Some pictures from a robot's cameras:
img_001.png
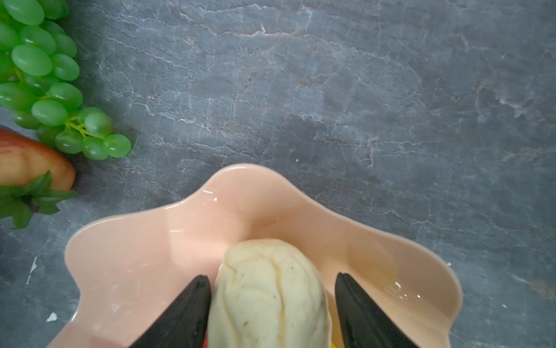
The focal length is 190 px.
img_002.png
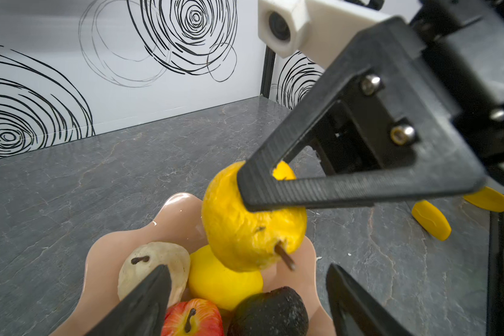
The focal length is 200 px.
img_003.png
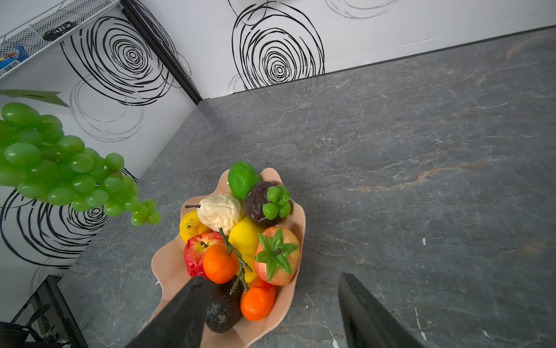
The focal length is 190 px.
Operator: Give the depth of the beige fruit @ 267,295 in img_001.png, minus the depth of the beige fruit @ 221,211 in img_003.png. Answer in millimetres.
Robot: -211mm
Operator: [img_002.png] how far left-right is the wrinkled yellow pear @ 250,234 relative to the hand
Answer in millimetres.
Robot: right 1mm
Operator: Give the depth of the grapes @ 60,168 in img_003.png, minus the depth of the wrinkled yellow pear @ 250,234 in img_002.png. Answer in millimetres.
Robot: 91mm
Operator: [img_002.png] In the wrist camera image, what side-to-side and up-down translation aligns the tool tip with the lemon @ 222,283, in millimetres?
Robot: left 26mm, down 106mm
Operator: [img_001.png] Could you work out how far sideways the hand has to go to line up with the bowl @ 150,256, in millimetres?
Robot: left 79mm
